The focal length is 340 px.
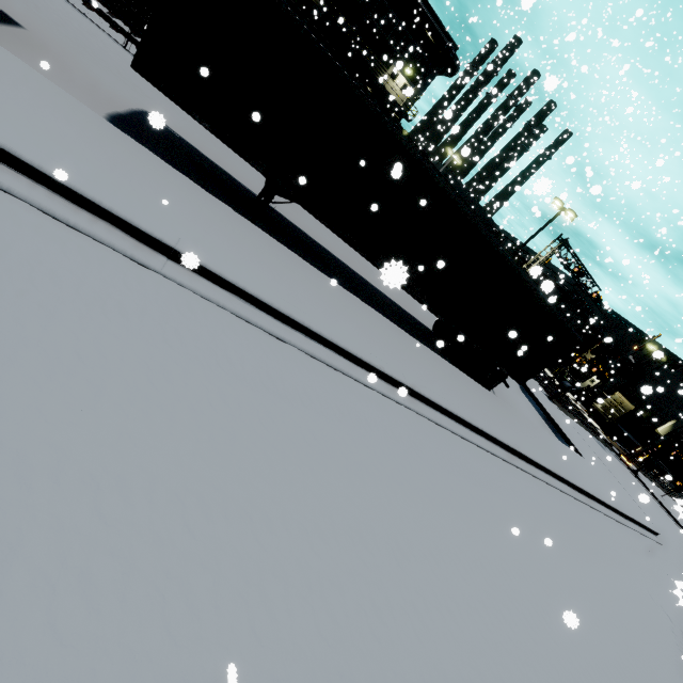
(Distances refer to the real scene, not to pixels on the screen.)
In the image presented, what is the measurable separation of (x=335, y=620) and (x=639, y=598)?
11.0 metres

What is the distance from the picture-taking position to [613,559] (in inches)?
386

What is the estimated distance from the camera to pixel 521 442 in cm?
1061

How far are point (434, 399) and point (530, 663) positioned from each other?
173 inches

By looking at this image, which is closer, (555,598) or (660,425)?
(555,598)

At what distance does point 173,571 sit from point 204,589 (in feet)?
0.87

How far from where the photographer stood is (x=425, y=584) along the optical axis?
4.06m

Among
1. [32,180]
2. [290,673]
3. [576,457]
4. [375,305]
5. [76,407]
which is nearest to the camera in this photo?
[290,673]

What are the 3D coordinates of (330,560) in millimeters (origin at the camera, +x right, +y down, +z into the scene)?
(-111, 2175, 3387)

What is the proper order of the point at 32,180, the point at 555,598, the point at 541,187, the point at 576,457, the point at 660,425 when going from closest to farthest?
the point at 541,187, the point at 32,180, the point at 555,598, the point at 576,457, the point at 660,425

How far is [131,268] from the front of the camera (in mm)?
4301

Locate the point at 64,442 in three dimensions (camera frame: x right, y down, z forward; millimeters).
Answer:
(-2048, 746, 2525)

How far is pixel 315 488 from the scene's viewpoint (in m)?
3.90

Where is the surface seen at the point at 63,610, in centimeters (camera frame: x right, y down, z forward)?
(-160, 155, 196)

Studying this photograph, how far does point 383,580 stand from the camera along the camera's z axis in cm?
369

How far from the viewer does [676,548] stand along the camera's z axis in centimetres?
1931

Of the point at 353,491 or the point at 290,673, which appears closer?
the point at 290,673

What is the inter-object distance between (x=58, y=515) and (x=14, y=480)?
0.36 metres

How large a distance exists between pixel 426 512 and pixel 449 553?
574mm

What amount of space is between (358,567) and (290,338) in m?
3.33

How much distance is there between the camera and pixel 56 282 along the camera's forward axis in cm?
341

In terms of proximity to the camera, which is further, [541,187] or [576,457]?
[576,457]

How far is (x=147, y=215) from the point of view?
4.89m
